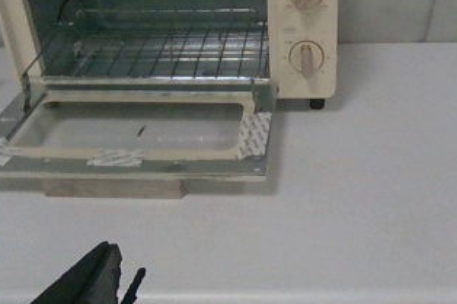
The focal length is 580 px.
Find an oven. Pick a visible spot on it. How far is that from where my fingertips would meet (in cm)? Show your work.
Where the fingertips would meet: at (330, 246), depth ≈ 10.0 cm
Oven: at (159, 22), depth ≈ 77.2 cm
Forward = object depth - fingertip depth = 77.2 - 10.0 = 67.2 cm
Right of the fingertips ≈ -17.5 cm
Down from the fingertips ≈ -14.7 cm
Total distance = sqrt(forward^2 + right^2 + down^2) = sqrt(67.2^2 + (-17.5)^2 + (-14.7)^2) = 71.0 cm
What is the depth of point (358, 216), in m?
0.513
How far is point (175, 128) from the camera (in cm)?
62.9
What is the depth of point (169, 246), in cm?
48.4
